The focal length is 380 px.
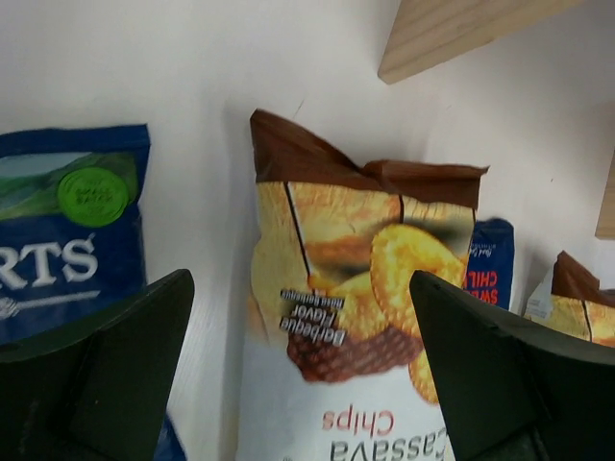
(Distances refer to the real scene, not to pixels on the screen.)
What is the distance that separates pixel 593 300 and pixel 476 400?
0.339 m

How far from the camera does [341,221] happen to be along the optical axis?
0.665 feet

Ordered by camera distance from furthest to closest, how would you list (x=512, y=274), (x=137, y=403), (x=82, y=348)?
(x=512, y=274) > (x=137, y=403) > (x=82, y=348)

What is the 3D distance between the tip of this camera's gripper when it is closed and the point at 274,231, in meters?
0.064

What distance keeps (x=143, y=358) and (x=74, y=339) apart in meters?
0.027

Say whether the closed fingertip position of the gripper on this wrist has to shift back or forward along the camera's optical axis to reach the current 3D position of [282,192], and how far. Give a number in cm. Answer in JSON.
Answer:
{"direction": "forward", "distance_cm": 5.5}

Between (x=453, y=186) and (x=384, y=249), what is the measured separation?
84mm

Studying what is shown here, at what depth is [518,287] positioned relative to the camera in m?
0.401

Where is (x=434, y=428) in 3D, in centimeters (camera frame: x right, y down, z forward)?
(7.5, 11.7, 22.2)

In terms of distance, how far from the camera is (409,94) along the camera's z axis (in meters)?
0.316

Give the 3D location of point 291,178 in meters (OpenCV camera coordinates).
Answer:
(-0.009, -0.030, 0.204)

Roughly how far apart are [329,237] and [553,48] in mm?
400

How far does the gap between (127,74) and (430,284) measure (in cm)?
20.1

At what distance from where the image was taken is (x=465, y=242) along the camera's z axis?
234 mm

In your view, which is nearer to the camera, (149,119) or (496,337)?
(496,337)

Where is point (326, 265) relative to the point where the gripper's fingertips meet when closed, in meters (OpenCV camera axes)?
(0.011, -0.002, 0.051)

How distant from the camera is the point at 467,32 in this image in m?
0.225

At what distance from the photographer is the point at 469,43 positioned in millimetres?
229

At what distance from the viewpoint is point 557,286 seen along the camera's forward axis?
0.359 meters

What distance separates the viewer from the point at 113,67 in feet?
0.687

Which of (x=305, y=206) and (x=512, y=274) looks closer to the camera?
(x=305, y=206)

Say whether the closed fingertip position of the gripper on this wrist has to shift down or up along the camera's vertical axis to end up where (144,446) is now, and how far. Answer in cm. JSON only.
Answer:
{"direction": "down", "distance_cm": 4.1}

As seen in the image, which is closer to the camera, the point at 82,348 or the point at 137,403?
the point at 82,348

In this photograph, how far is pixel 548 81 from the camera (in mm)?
414

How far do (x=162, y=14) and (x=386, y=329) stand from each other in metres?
0.225

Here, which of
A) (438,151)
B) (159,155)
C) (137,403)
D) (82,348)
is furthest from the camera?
(438,151)

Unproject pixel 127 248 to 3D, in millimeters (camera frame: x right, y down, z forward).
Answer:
(-92, 7, 190)
